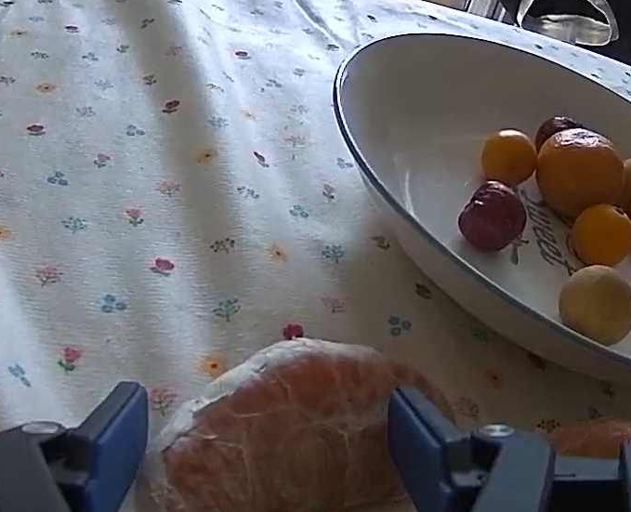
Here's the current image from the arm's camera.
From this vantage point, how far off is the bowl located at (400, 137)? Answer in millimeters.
273 mm.
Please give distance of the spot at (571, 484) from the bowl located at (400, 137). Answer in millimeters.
199 mm.
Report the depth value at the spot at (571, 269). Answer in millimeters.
260 mm.
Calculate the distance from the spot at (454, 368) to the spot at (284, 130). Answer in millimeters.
124 mm.
